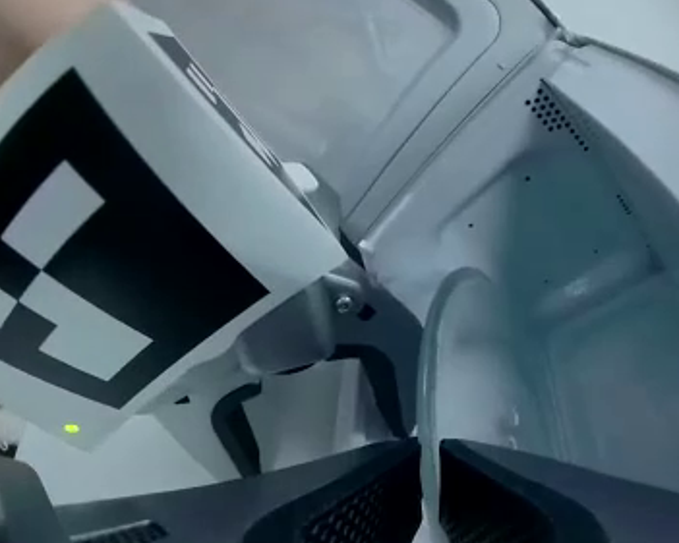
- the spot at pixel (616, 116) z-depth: 0.07 meters
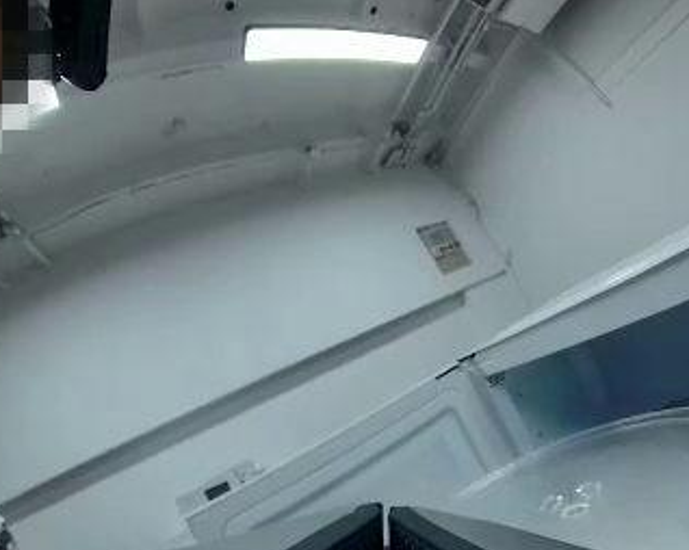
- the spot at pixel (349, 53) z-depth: 2.05 meters
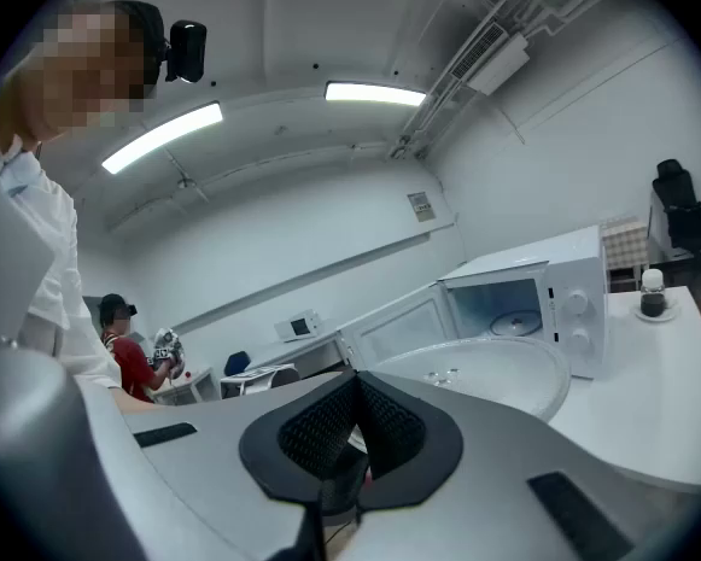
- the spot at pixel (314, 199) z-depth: 2.66 meters
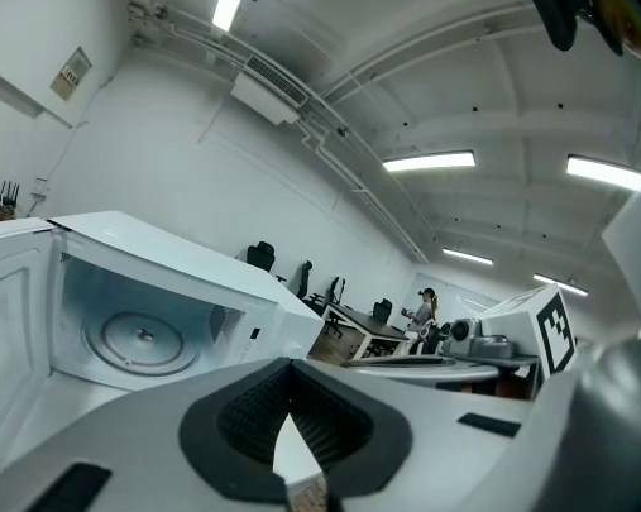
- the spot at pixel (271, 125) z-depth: 2.85 meters
